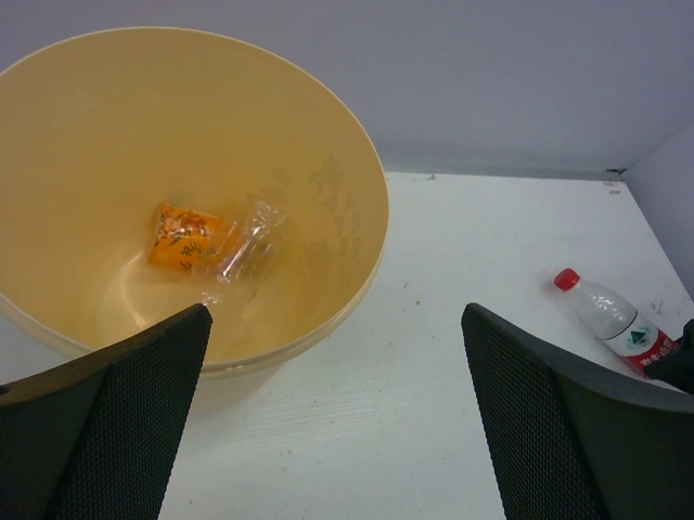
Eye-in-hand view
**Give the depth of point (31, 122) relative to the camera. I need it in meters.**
0.249 meters.

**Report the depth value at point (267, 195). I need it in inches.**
16.2 inches.

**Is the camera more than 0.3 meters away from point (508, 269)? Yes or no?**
Yes.

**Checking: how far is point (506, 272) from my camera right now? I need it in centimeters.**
61.1 centimeters.

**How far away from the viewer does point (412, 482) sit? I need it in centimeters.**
43.7 centimeters.

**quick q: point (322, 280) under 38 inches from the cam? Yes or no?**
Yes.

